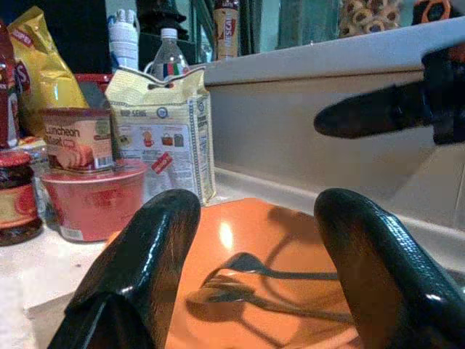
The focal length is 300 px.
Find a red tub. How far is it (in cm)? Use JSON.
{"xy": [94, 197], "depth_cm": 26.8}
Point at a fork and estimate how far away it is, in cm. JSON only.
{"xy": [234, 294], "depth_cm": 20.7}
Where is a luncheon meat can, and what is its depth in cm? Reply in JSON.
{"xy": [75, 137], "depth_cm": 28.0}
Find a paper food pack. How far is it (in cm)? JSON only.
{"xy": [164, 131], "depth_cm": 32.1}
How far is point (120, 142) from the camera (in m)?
0.332
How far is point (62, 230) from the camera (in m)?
0.289
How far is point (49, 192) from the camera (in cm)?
27.8
